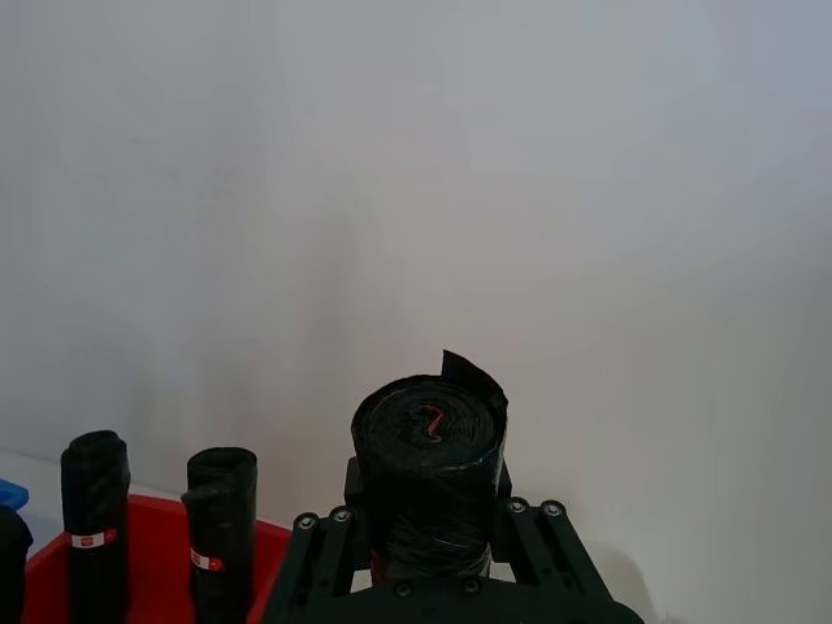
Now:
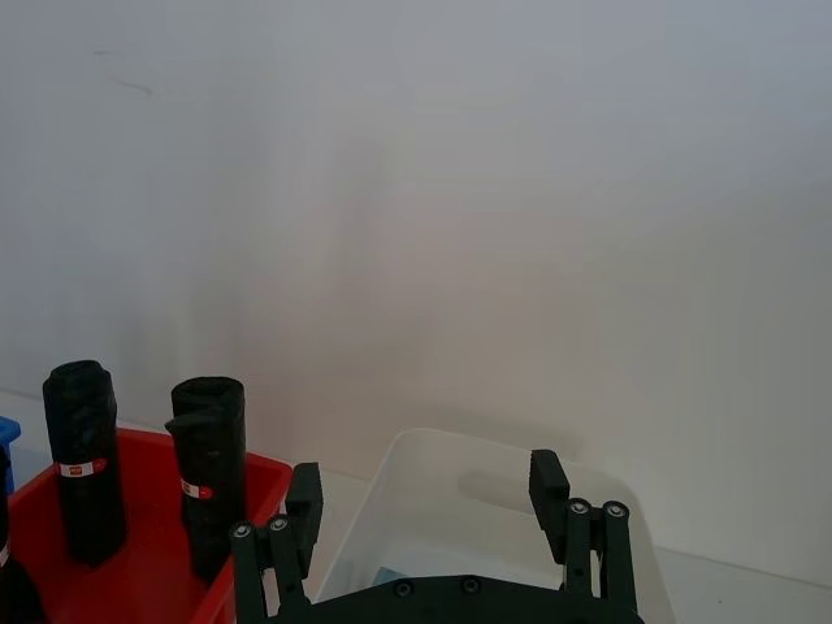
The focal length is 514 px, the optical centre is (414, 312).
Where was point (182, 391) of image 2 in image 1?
[197, 463]
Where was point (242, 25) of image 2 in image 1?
[263, 114]
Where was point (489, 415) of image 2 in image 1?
hidden
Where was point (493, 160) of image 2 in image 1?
[494, 240]
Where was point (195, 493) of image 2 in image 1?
[205, 564]
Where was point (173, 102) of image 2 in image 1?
[194, 181]
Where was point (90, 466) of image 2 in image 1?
[101, 536]
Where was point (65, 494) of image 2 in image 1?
[74, 565]
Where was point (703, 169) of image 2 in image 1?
[690, 251]
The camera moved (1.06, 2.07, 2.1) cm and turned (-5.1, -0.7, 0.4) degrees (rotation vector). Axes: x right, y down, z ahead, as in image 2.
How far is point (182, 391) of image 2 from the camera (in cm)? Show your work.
Same point in image 1: (197, 463)
Lens distortion: small
Corrected for the turn = (197, 463) rotated by (5.1, 0.7, -0.4) degrees = (210, 415)
Shift in x = 210 - 182 = 28 px
Pixels from centre = 210 - 414 = -204 px
Depth = (focal length * move right - pixels from centre * move ahead) / shift = (514 * 1.06 - (-204) * 2.1) / 28 = (544.84 - (-428.4)) / 28 = 973.24 / 28 = 34.8 cm
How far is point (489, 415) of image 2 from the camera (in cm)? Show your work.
Same point in image 1: hidden, so can't triangulate
Estimated depth ~ 49.0 cm
